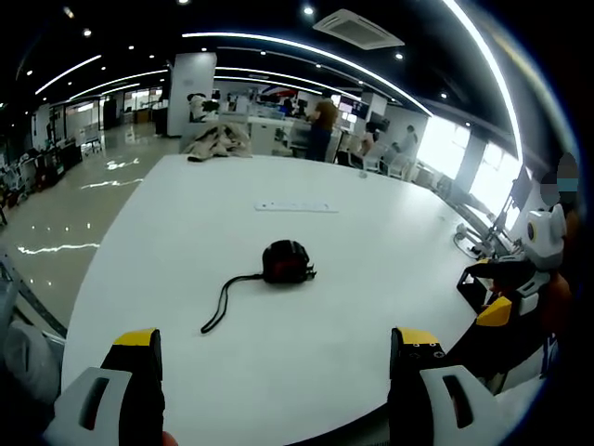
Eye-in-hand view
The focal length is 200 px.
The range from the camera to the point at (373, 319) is 35 centimetres.
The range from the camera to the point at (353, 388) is 23 centimetres.
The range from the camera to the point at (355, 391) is 23 centimetres.
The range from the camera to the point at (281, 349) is 28 centimetres.
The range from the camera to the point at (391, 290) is 42 centimetres.
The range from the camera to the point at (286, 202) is 67 centimetres.
